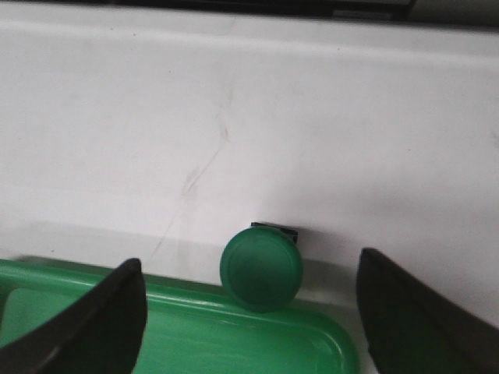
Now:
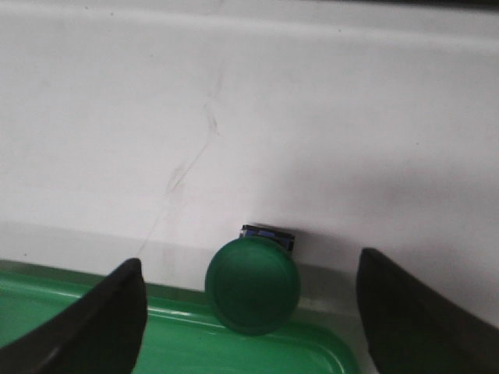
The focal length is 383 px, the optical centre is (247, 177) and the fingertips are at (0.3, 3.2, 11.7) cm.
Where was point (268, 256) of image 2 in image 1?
[275, 243]
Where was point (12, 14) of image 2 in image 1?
[44, 34]
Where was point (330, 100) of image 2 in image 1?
[331, 112]
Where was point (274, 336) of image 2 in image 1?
[279, 321]
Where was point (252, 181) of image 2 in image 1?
[260, 184]
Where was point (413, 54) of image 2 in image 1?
[404, 71]
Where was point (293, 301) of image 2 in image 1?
[297, 283]
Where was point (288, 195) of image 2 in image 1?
[293, 196]
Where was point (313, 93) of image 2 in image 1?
[316, 107]
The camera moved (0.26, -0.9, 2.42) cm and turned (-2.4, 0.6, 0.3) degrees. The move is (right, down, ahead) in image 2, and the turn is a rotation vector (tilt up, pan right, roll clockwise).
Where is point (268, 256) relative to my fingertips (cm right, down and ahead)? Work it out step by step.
Same point in image 1: (275, 243)
Lens distortion: small
With the camera's turn undone = (275, 243) rotated by (2.4, -0.6, -0.3) degrees = (271, 226)
Disparity in y = 226 - 256 = -30 px
Pixels from centre = 226 - 177 = 49 px
Depth = (focal length · move down - pixels from centre · move ahead) / disparity = (383 · (-0.9) - 49 · 2.42) / (-30) = (-344.7 - 118.58) / (-30) = -463.28 / (-30) = 15.4 cm
Right of the camera = (x - centre x) · depth / focal length = (268 - 247) · 15.4 / 383 = 0.8 cm
Down from the camera = (y - centre y) · depth / focal length = (256 - 177) · 15.4 / 383 = 3.2 cm
Offset = (right, down, depth) - fingertips = (0.8, 3.2, 15.4) - (0.3, 3.2, 11.7) = (0.5, 0.0, 3.7) cm
Between the fingers? no
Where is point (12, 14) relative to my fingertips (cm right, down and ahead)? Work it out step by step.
Same point in image 1: (44, 34)
Lens distortion: small
With the camera's turn undone = (44, 34) rotated by (2.4, -0.6, -0.3) degrees = (35, 16)
Disparity in x = 35 - 12 = 23 px
Pixels from centre = 35 - 247 = -212 px
Depth = (focal length · move right - pixels from centre · move ahead) / disparity = (383 · 0.26 - (-212) · 2.42) / 23 = (99.58 - (-513.04)) / 23 = 612.62 / 23 = 26.6 cm
Right of the camera ≈ -16.1 cm
Down from the camera ≈ -11.3 cm
Offset = (right, down, depth) - fingertips = (-16.1, -11.3, 26.6) - (0.3, 3.2, 11.7) = (-16.4, -14.5, 14.9) cm
Between the fingers? no
